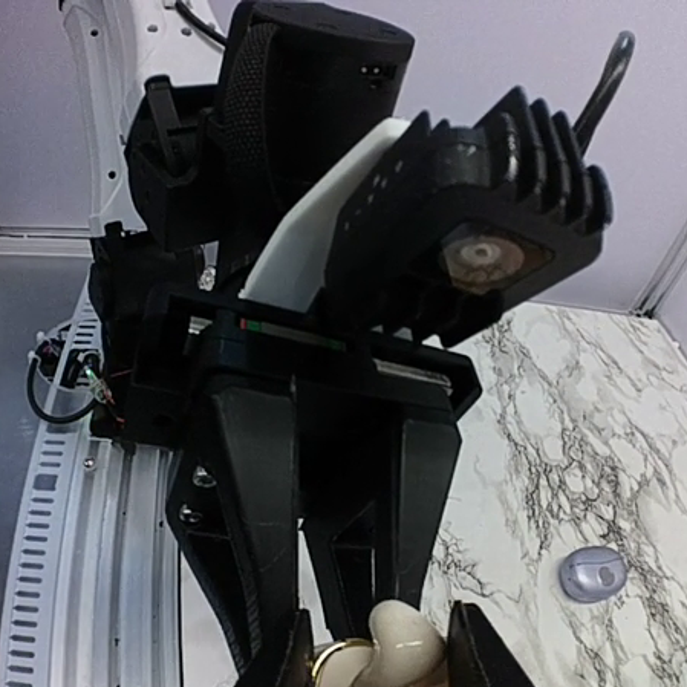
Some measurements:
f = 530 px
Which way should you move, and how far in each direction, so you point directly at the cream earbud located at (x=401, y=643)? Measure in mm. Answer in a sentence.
Adjust 4 millimeters right and 1 millimeter down.
